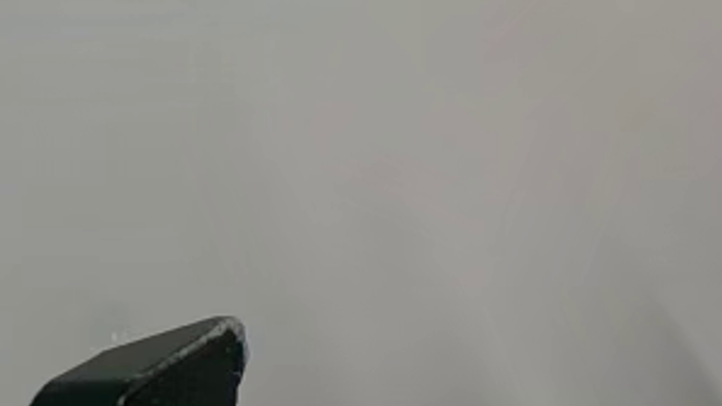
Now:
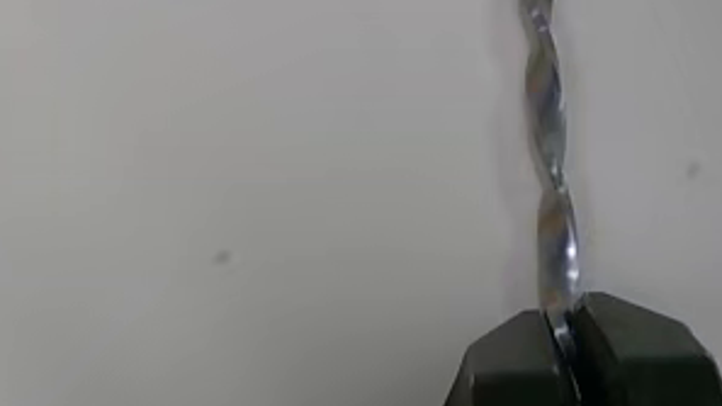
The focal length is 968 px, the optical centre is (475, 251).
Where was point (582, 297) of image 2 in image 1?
out of view
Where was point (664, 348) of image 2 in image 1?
on the gripper
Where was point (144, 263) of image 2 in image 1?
out of view
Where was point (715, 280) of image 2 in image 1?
out of view
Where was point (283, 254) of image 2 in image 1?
out of view
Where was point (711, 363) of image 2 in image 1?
on the gripper
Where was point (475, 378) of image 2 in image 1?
on the gripper
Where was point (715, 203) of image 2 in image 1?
out of view
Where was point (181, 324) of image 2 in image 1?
out of view
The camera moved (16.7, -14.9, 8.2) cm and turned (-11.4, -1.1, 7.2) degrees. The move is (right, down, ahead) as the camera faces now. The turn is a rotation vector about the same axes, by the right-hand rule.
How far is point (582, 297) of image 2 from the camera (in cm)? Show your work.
Same point in image 1: out of view, so can't triangulate
Estimated depth ~ 10.2 cm
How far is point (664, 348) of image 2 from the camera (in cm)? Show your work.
Same point in image 1: it moves with the camera, so can't triangulate
Estimated depth ~ 8.0 cm
